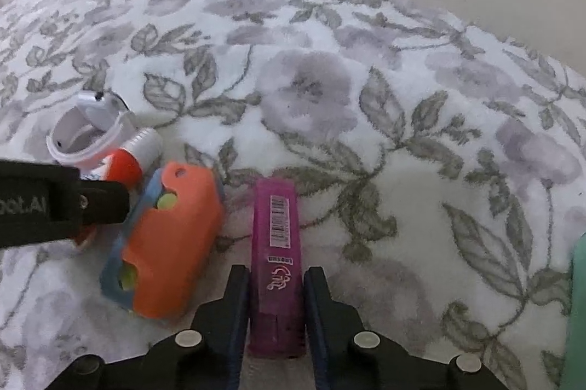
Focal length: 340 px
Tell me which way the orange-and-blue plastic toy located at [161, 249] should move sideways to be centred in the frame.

right

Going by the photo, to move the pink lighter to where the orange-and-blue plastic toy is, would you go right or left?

left

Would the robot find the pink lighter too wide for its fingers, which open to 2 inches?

No.

